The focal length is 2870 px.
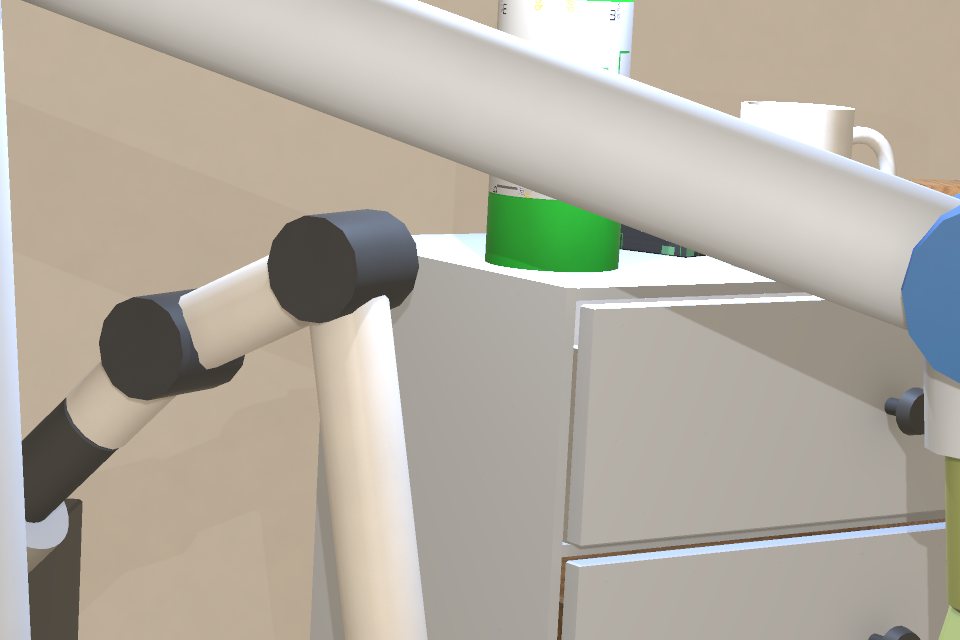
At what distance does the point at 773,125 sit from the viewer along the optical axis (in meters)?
1.63

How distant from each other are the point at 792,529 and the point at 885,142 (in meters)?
0.24

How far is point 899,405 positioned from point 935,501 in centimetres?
8.6

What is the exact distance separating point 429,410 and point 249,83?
1.281ft

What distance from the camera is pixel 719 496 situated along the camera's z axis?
1.58 meters

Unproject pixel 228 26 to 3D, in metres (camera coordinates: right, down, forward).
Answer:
(-0.110, -0.128, 1.252)

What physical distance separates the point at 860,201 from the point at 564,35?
0.38 meters

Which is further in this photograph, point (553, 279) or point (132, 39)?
point (553, 279)

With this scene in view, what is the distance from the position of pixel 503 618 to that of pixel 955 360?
0.44 metres

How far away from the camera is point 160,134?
4468 millimetres

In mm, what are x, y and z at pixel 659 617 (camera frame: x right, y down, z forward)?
(98, 163, 1568)

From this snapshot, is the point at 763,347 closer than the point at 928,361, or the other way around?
the point at 928,361

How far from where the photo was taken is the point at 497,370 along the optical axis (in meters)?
1.57

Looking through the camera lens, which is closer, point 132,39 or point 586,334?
point 132,39

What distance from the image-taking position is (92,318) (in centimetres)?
449.1

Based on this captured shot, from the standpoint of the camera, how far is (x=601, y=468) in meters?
1.53

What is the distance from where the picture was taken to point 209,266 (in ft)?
14.79

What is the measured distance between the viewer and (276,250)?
1.50 meters

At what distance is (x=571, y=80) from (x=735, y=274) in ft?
1.33

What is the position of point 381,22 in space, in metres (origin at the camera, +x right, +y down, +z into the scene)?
(-0.043, -0.129, 1.246)

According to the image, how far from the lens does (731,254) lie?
1.24 m
